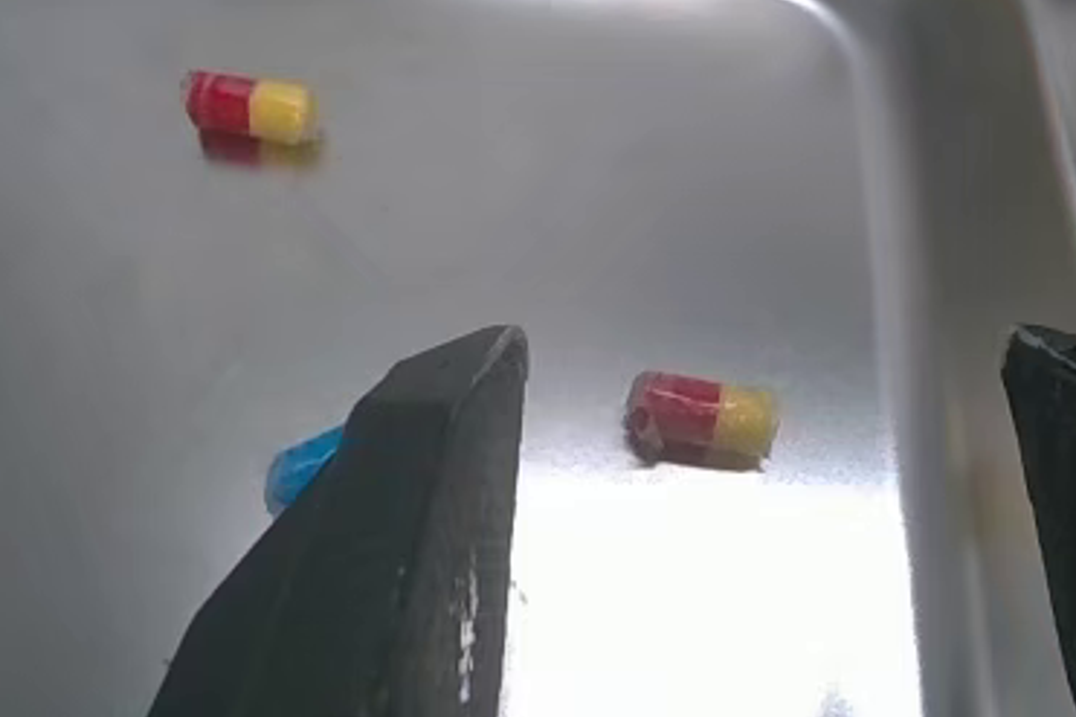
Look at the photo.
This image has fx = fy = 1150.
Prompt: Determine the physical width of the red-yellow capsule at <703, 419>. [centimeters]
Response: I'd say 1.1 centimeters.

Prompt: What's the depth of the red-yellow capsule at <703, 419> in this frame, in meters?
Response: 0.136 meters or so.

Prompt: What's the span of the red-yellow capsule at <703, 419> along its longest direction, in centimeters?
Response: It comes to about 1.8 centimeters.

